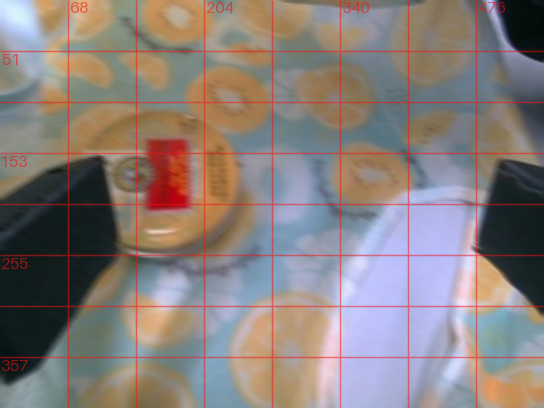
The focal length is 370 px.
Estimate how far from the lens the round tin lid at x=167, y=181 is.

~0.163 meters.

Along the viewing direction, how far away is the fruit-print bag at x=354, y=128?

~0.223 meters.

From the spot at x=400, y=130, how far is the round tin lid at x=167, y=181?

~0.143 meters.

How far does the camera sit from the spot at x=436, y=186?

~0.211 meters.

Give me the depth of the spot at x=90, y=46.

~0.215 meters.

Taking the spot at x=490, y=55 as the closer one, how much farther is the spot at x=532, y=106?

~0.075 meters.

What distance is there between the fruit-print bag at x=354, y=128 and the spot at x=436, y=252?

~0.085 meters.

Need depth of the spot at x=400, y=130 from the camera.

~0.224 meters.

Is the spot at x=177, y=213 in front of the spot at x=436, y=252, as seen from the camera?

Yes.

